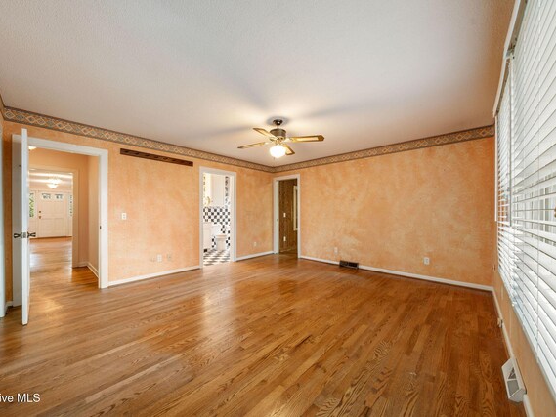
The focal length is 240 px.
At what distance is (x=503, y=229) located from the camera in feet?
7.35

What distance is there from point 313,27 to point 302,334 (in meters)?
2.46

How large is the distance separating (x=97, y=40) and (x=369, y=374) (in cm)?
310

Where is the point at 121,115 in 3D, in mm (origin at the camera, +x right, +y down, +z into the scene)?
(-2021, -1196, 2950)

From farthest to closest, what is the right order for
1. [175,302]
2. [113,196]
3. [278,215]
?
1. [278,215]
2. [113,196]
3. [175,302]

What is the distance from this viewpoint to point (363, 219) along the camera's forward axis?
15.6 feet

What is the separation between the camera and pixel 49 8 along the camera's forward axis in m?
1.39

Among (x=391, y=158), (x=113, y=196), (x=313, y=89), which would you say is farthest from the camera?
(x=391, y=158)

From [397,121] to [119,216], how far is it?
169 inches

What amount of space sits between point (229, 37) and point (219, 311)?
262 centimetres

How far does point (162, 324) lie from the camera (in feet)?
7.68

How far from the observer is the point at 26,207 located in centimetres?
233

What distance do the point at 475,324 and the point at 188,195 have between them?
443cm

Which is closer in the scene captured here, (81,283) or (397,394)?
(397,394)

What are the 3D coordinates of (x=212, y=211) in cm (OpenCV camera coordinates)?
(-194, 8, 689)

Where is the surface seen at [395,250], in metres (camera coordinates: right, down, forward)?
(2.07, 0.75, 4.39)

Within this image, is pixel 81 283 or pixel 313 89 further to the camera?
pixel 81 283

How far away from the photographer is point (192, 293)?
3241 mm

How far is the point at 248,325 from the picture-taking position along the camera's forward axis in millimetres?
2373

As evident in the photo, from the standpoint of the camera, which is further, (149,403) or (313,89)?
(313,89)

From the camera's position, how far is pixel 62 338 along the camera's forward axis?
2.04 meters

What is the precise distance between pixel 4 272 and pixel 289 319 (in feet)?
10.8

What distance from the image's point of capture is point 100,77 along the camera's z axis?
210cm
